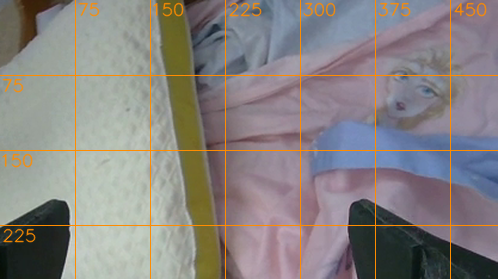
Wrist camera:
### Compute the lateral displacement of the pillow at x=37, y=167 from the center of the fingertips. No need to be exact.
17 cm to the left

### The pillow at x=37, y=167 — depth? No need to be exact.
46 cm

